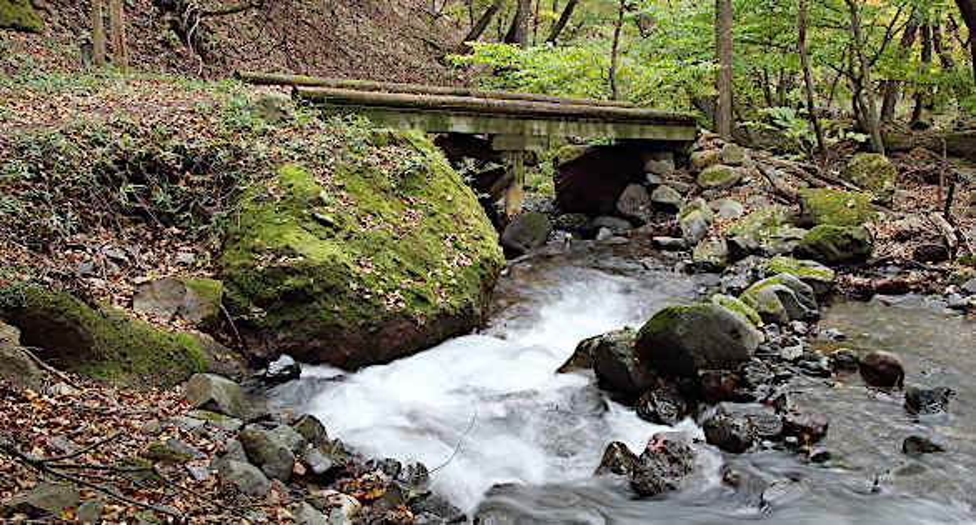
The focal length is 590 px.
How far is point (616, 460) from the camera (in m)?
4.371
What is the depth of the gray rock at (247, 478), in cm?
323.4
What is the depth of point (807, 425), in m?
4.566
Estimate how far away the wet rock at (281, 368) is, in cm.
504.7
